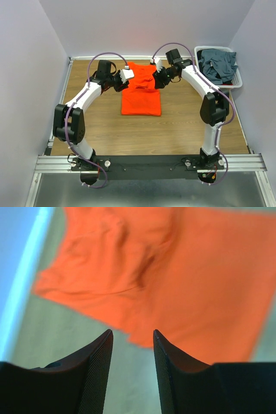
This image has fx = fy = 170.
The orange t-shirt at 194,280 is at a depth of 0.28 metres.
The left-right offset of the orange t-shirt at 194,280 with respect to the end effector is 0.10 metres to the right.
